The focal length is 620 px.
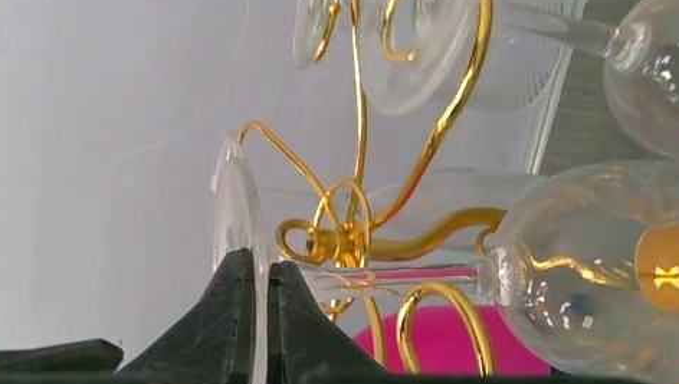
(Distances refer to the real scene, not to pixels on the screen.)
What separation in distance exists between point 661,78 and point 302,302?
15.5 centimetres

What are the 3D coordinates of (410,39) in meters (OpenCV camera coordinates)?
(0.020, -0.045, 0.187)

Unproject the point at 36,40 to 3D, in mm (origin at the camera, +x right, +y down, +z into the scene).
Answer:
(-258, -129, 505)

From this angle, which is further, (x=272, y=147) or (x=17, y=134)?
(x=272, y=147)

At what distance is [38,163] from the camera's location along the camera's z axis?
53.0 centimetres

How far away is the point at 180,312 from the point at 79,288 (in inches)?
4.05

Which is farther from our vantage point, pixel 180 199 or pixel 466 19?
pixel 180 199

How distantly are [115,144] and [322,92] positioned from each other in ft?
0.671

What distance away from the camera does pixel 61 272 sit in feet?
1.844

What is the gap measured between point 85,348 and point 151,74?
0.347 m

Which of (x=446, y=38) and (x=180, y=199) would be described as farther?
(x=180, y=199)

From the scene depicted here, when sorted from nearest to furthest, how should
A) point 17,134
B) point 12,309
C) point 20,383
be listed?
point 20,383
point 17,134
point 12,309

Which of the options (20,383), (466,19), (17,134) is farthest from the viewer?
(17,134)

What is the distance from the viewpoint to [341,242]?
0.252 m

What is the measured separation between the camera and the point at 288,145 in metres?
0.611

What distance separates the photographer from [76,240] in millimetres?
561

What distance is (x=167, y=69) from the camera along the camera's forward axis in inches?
21.75

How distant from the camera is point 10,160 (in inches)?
20.48

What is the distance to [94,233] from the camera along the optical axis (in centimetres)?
56.5

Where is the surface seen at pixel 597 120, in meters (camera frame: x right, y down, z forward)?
(0.224, -0.063, 0.571)

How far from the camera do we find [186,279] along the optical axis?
61.1cm

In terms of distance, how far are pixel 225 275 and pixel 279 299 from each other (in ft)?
0.067

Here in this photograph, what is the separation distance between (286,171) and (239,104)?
0.082 metres
